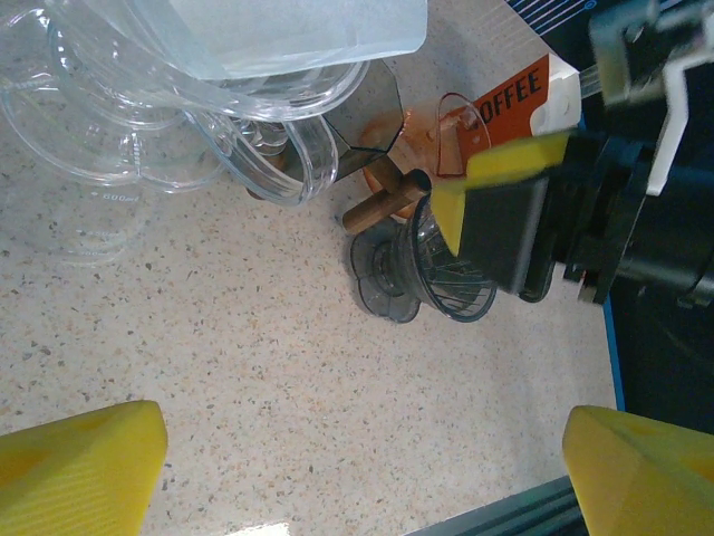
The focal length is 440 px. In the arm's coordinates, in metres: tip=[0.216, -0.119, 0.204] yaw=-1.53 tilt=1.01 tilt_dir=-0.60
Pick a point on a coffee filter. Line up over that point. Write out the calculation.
Coffee filter: pixel (290, 34)
Where the gripper would land: (115, 400)
Error right in the picture ≈ -0.025 m (measured parallel to the ground, though from here the point appears right of the landing spot)
Error up in the picture ≈ 0.086 m
Picture right, in the arm's axes = (cos(yaw), sin(yaw)) = (cos(-1.53), sin(-1.53)) = (0.041, -0.999)
Picture up, in the arm's axes = (-sin(yaw), cos(yaw)) = (0.999, 0.041)
Move = error right × picture right + error up × picture up = -0.025 × (0.041, -0.999) + 0.086 × (0.999, 0.041) = (0.085, 0.029) m
Goal = tip + move = (0.216, -0.119) + (0.085, 0.029) = (0.301, -0.090) m
Length of the move = √(0.085² + 0.029²) = 0.090 m
Lined up to begin with (within 0.02 m)? 0.090 ≥ 0.02, so no
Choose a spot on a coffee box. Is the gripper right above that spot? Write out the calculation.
Coffee box: pixel (530, 95)
Where the gripper would land: (115, 400)
Error right in the picture ≈ 0.314 m
Error up in the picture ≈ 0.294 m
Picture right, in the arm's axes = (cos(yaw), sin(yaw)) = (cos(-1.53), sin(-1.53)) = (0.041, -0.999)
Picture up, in the arm's axes = (-sin(yaw), cos(yaw)) = (0.999, 0.041)
Move = error right × picture right + error up × picture up = 0.314 × (0.041, -0.999) + 0.294 × (0.999, 0.041) = (0.307, -0.302) m
Goal = tip + move = (0.216, -0.119) + (0.307, -0.302) = (0.523, -0.421) m
Length of the move = √(0.307² + (-0.302)²) = 0.431 m
Lined up (within 0.02 m)? 0.431 ≥ 0.02, so no
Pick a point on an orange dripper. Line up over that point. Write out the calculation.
Orange dripper: pixel (452, 123)
Where the gripper would land: (115, 400)
Error right in the picture ≈ 0.234 m
Error up in the picture ≈ 0.245 m
Picture right, in the arm's axes = (cos(yaw), sin(yaw)) = (cos(-1.53), sin(-1.53)) = (0.041, -0.999)
Picture up, in the arm's axes = (-sin(yaw), cos(yaw)) = (0.999, 0.041)
Move = error right × picture right + error up × picture up = 0.234 × (0.041, -0.999) + 0.245 × (0.999, 0.041) = (0.254, -0.224) m
Goal = tip + move = (0.216, -0.119) + (0.254, -0.224) = (0.470, -0.343) m
Length of the move = √(0.254² + (-0.224)²) = 0.339 m
Lined up to begin with (within 0.02 m)? 0.339 ≥ 0.02, so no
